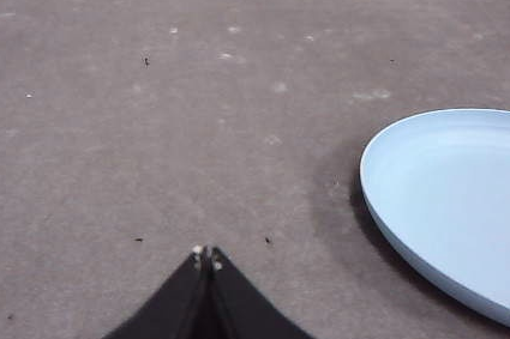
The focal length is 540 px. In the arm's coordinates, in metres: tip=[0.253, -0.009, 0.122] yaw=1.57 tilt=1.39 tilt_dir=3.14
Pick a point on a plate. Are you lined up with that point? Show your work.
Plate: at (486, 210)
Going straight down, the gripper lands: below the image
Gap right in the image ≈ 0.170 m
Gap up in the image ≈ 0.166 m
Image right, in the arm's axes = (cos(yaw), sin(yaw)) = (cos(1.57), sin(1.57)) = (0.001, 1.000)
Image up, in the arm's axes = (-sin(yaw), cos(yaw)) = (-1.000, 0.001)
Move = gap right × image right + gap up × image up = 0.170 × (0.001, 1.000) + 0.166 × (-1.000, 0.001) = (-0.166, 0.170) m
New position = tip + move = (0.253, -0.009) + (-0.166, 0.170) = (0.087, 0.161) m
Distance to move = √((-0.166)² + 0.170²) = 0.238 m
Lined up (within 0.02 m)? 0.238 ≥ 0.02, so no
